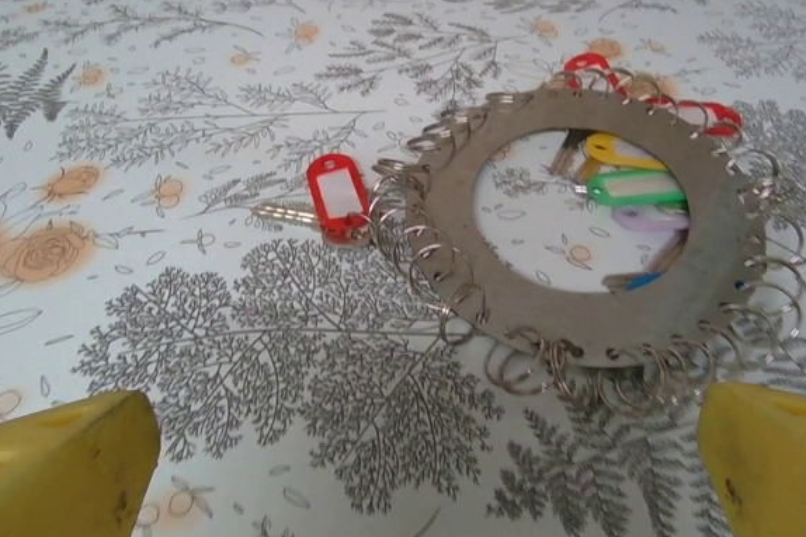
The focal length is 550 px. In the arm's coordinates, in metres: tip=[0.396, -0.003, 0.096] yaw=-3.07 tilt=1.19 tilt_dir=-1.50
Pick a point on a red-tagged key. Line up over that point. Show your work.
Red-tagged key: pixel (339, 191)
Going straight down, the gripper lands at: (431, 529)
Offset right in the image: about -0.035 m
Offset up in the image: about 0.127 m
Image right, in the arm's axes = (cos(yaw), sin(yaw)) = (cos(-3.07), sin(-3.07)) = (-0.997, -0.072)
Image up, in the arm's axes = (-sin(yaw), cos(yaw)) = (0.072, -0.997)
Move = offset right * image right + offset up * image up = -0.035 * (-0.997, -0.072) + 0.127 * (0.072, -0.997) = (0.044, -0.124) m
Target = tip + move = (0.396, -0.003) + (0.044, -0.124) = (0.440, -0.127) m
Length of the move = sqrt(0.044^2 + (-0.124)^2) = 0.132 m
Lined up before the move (within 0.02 m)? 0.132 >= 0.02, so no
